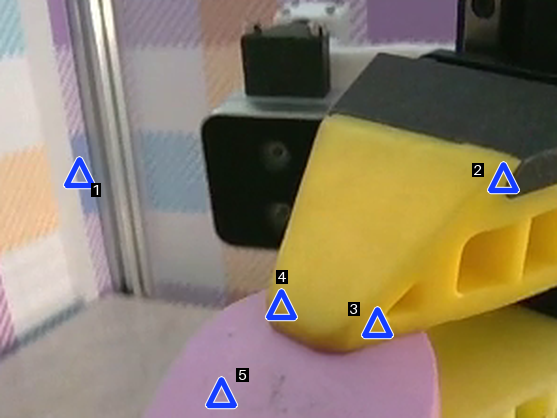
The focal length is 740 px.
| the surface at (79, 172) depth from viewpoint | 32 inches |
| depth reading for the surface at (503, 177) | 4 inches |
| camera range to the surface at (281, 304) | 4 inches |
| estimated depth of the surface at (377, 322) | 4 inches |
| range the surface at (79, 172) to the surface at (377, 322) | 29 inches |
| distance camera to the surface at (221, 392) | 4 inches |
